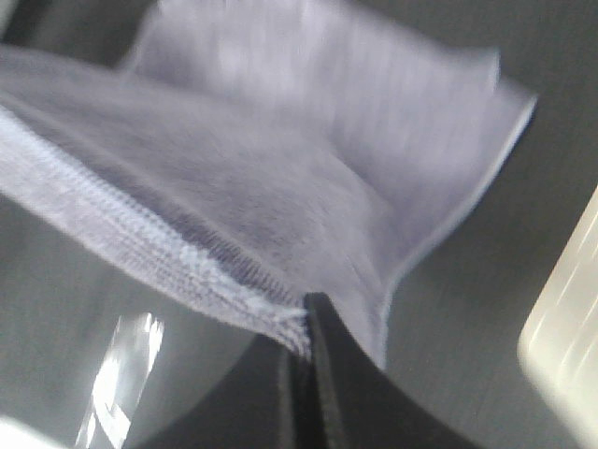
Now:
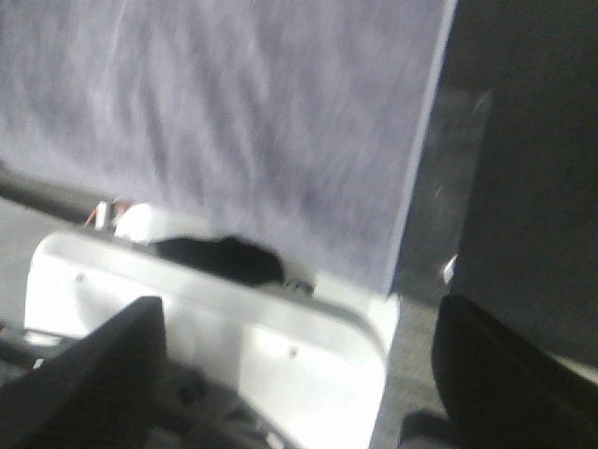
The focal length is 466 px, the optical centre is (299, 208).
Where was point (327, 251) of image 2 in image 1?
out of view
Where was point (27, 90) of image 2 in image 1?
[42, 353]
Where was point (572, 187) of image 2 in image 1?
out of view
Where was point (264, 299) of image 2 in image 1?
out of view
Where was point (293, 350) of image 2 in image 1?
out of view
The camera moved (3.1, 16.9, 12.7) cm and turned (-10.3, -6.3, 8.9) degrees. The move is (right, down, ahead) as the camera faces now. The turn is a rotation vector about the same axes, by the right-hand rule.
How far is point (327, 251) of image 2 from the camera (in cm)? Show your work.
Same point in image 1: out of view, so can't triangulate
Estimated depth ≈ 30.6 cm
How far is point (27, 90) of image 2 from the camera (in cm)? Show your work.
Same point in image 1: (42, 353)
Lens distortion: small
With the camera's turn undone = (42, 353) rotated by (10.3, 6.3, -8.9) degrees = (131, 291)
Disparity in y = 291 - 90 = 201 px
Pixels from centre = 291 - 208 = 83 px
Depth = (focal length * move down - pixels from centre * move ahead) / disparity = (466 * 16.9 - 83 * 12.7) / 201 = (7875.4 - 1054.1) / 201 = 6821.3 / 201 = 33.9 cm
